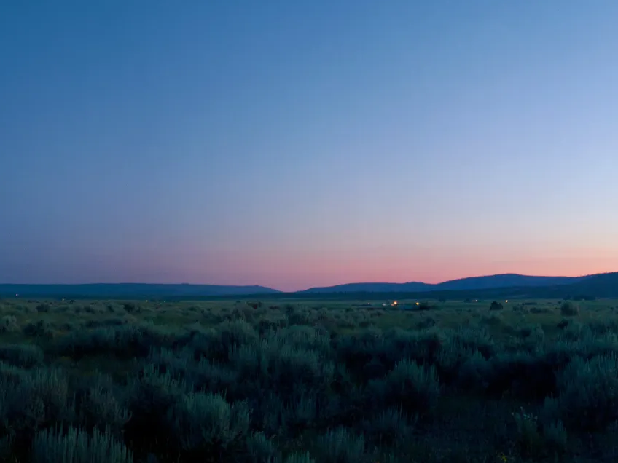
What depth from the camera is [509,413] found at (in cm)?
1072

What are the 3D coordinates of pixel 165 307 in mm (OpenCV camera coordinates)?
(-8650, 4679, 45290)

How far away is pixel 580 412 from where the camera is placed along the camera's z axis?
9691 mm

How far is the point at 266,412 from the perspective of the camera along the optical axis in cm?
987

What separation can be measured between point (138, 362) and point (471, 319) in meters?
19.4

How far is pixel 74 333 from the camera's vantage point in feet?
62.6

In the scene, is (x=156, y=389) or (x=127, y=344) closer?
(x=156, y=389)

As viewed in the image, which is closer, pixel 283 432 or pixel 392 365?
pixel 283 432

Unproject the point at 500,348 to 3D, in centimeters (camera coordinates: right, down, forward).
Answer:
(439, 268, 1583)

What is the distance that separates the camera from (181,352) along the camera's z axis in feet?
47.6

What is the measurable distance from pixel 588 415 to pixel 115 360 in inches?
407

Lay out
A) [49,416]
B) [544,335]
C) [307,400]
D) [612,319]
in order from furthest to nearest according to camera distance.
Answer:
1. [612,319]
2. [544,335]
3. [307,400]
4. [49,416]

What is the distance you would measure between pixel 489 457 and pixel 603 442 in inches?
67.1

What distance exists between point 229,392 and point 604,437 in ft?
17.7

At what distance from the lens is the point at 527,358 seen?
12851 mm

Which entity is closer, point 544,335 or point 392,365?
point 392,365

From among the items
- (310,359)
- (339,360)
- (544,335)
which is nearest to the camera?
(310,359)

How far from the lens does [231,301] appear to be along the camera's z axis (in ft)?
266

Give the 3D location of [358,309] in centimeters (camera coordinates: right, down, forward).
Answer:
(366, 547, 4989)

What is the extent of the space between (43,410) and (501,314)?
33.7 m

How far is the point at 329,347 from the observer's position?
16.2 m

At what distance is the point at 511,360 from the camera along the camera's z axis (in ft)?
42.1

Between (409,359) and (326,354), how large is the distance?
2.66 meters
